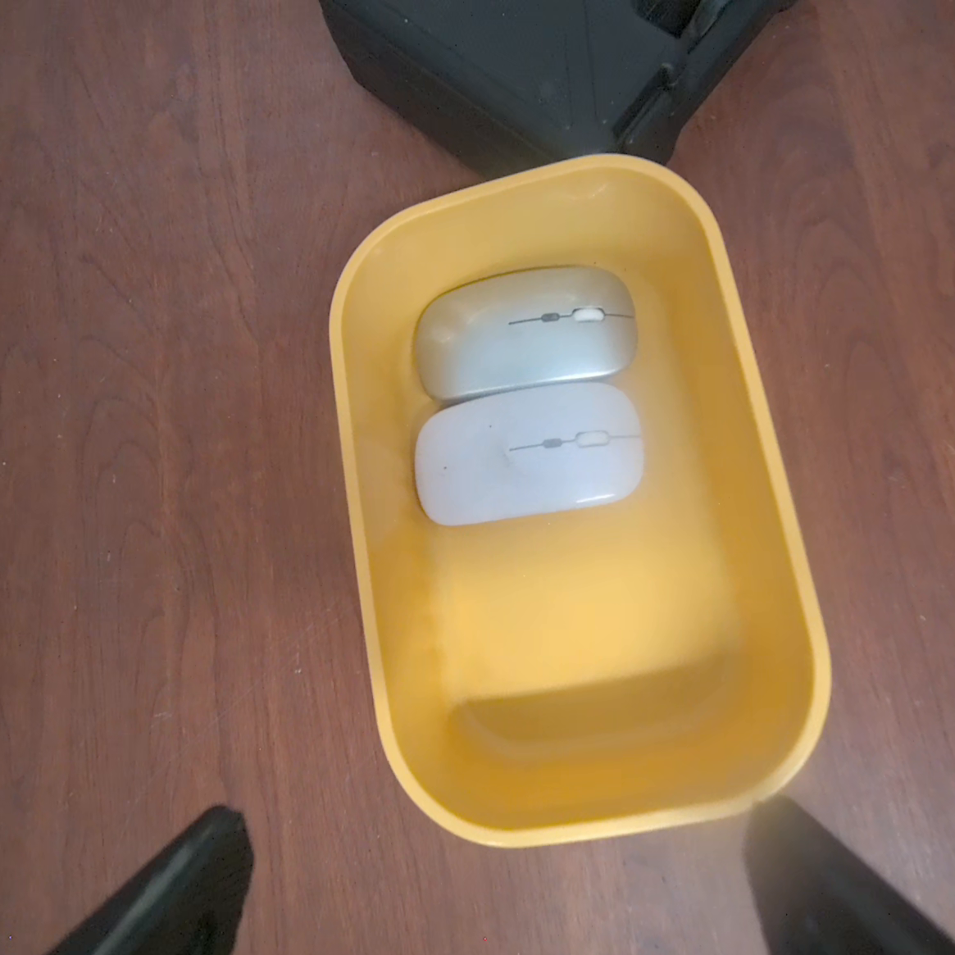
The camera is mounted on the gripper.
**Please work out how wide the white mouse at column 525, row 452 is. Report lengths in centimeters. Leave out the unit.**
5.7

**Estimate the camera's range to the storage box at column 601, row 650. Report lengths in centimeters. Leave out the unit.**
26.5

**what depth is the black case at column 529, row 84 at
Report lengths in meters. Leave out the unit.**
0.246

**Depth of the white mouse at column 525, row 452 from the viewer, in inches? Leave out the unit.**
10.2

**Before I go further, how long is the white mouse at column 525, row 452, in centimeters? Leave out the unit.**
11.0

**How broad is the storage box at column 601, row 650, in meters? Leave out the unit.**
0.166

